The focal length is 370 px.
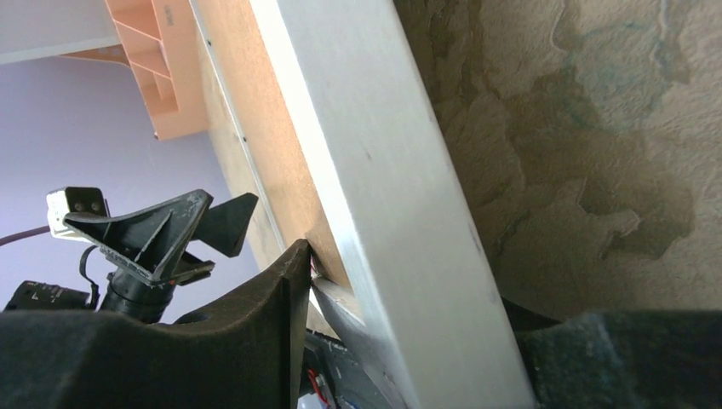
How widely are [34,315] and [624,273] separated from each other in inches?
3.93

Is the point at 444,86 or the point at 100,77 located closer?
the point at 444,86

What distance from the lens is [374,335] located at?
0.068 meters

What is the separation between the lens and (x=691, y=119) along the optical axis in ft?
0.204

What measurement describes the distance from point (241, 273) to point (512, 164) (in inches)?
28.14

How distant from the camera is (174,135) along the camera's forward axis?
69.4 cm

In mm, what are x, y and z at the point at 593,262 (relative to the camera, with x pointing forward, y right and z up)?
(87, 54, -12)

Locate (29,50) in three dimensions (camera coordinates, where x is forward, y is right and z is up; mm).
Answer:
(500, -462, 218)

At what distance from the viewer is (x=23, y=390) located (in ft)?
0.100

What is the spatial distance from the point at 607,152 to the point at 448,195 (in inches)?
1.63

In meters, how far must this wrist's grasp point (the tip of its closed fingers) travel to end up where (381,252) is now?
0.092

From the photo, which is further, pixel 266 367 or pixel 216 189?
pixel 216 189

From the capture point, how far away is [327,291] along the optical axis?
0.386 ft

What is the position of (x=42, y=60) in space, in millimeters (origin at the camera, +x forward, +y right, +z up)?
(686, -612, 283)

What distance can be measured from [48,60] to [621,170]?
0.941 metres

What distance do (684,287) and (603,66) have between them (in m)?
0.046

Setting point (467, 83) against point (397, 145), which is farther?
point (467, 83)

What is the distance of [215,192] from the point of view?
0.752 metres

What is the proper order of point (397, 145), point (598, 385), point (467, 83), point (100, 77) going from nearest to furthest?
point (598, 385)
point (397, 145)
point (467, 83)
point (100, 77)

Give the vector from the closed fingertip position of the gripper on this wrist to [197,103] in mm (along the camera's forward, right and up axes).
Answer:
(483, -292, 199)

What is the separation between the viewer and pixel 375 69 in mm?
61

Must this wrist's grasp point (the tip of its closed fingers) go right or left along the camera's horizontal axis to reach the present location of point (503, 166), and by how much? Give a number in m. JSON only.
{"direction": "right", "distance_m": 0.039}

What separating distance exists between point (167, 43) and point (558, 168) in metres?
0.551

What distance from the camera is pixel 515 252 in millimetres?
109

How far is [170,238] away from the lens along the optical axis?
30.9 centimetres

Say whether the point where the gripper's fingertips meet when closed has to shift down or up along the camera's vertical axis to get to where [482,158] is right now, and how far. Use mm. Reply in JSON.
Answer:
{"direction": "up", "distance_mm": 30}

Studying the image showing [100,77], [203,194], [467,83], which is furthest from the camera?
[100,77]
